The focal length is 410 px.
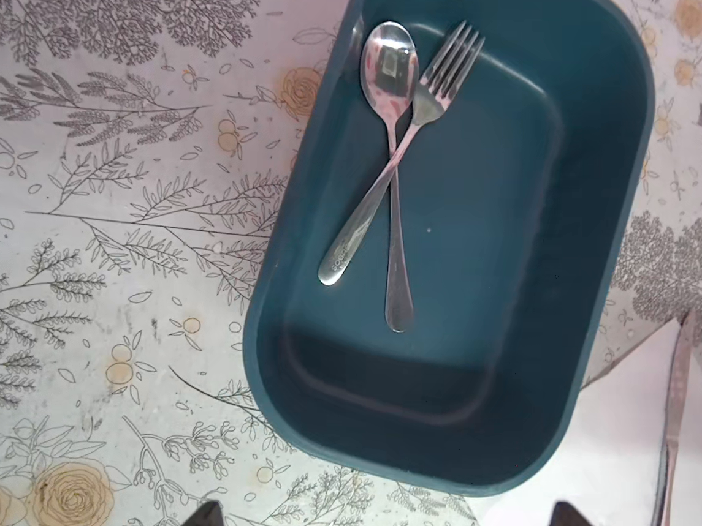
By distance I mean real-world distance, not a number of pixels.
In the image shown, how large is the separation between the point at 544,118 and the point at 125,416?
0.302 metres

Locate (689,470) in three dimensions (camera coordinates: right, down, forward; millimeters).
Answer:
(253, 145, 277)

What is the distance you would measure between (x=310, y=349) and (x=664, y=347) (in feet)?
0.841

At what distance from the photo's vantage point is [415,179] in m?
0.254

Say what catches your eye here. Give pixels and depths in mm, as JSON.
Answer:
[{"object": "fork", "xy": [366, 210], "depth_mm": 244}]

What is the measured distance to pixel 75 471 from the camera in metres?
0.223

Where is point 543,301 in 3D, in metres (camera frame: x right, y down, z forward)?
(0.116, 0.022, 0.237)

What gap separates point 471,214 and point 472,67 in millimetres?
86

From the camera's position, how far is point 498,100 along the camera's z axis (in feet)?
0.866

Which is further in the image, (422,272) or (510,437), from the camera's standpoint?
(422,272)

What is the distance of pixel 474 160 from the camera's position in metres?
0.261

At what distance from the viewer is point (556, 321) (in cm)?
22.2

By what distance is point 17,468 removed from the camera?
22.0cm

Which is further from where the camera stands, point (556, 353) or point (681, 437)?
point (681, 437)

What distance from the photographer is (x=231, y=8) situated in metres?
0.246

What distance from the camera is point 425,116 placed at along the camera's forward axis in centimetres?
25.4

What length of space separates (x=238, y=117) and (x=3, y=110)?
0.111 m

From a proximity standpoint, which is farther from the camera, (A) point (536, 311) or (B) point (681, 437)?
(B) point (681, 437)
